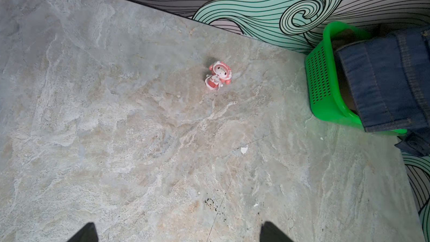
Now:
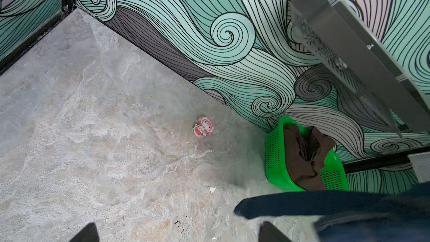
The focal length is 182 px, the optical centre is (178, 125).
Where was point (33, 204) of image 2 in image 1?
[39, 228]
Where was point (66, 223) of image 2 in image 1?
hidden
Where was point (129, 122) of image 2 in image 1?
[122, 100]
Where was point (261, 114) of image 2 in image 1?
[295, 31]
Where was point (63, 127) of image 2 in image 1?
[44, 133]
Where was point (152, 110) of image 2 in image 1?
[147, 74]
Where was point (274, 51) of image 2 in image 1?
out of view
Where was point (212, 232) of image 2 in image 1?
[253, 199]
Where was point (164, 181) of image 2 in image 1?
[182, 159]
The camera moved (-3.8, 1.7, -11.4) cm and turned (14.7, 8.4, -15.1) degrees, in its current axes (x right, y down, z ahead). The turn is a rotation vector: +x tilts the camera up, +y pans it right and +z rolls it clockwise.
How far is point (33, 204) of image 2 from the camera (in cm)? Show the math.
In image 1: (39, 228)
Lens distortion: small, but non-square pixels can throw off triangulation
Depth by eye ≈ 32.4 cm
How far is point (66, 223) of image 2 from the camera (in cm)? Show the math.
In image 1: hidden, so can't triangulate
Depth by eye ≈ 33.5 cm
